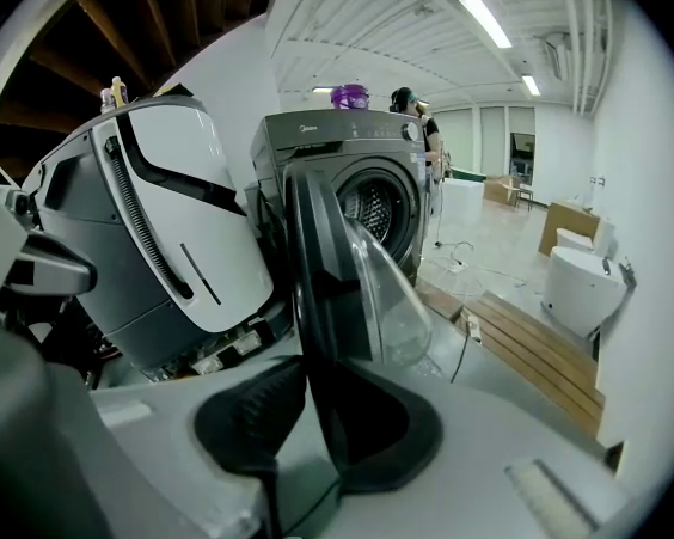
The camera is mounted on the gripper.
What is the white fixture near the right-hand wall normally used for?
It looks like a toilet, which people use to relieve themselves.
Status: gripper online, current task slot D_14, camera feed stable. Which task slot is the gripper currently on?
The gripper is currently on task slot D_14.
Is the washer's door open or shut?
Open
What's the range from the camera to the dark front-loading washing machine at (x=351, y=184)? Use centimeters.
51.5
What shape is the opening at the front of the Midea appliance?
The opening is round.
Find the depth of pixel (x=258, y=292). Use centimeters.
65.9
